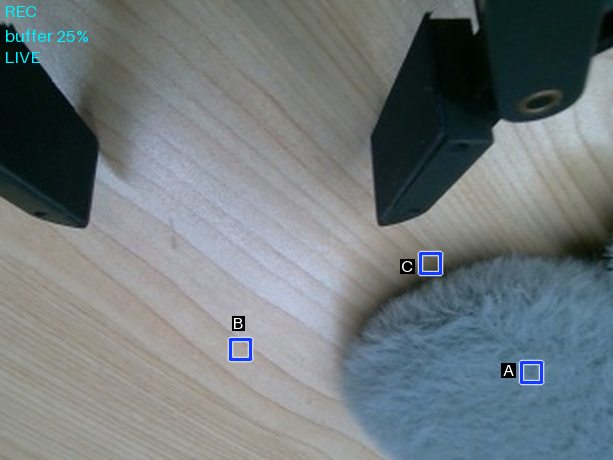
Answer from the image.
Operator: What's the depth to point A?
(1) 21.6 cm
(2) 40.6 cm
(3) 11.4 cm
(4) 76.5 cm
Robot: (3) 11.4 cm
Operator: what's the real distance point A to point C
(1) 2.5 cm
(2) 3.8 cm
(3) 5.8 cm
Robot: (2) 3.8 cm
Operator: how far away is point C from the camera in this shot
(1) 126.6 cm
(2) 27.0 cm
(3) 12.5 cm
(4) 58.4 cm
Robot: (3) 12.5 cm
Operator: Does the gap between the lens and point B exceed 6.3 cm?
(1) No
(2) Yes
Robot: (2) Yes
